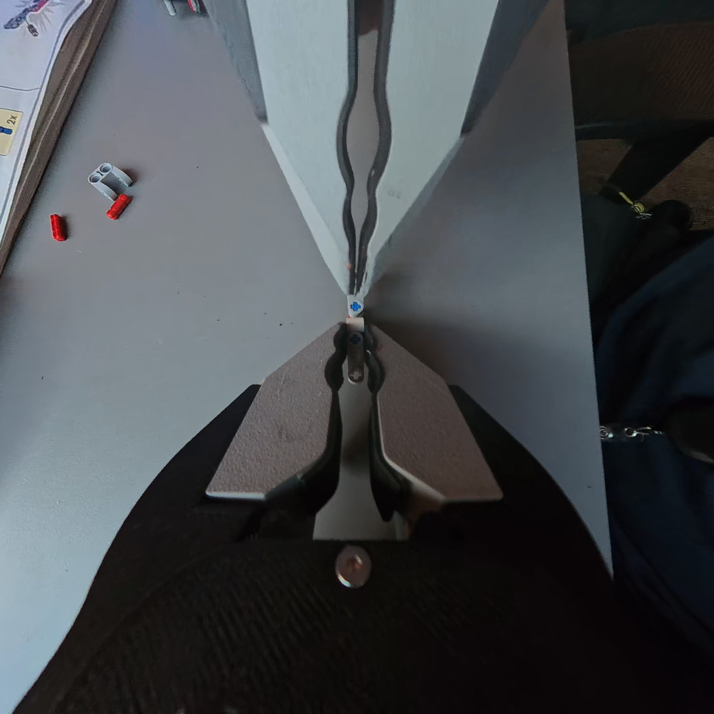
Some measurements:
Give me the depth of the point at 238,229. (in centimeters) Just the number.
16.8
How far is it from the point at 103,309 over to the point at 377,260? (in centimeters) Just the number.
14.6
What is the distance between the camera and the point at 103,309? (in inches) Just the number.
6.1
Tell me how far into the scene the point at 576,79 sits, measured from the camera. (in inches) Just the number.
8.9
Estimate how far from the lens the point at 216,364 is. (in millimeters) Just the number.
150
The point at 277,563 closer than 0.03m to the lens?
no
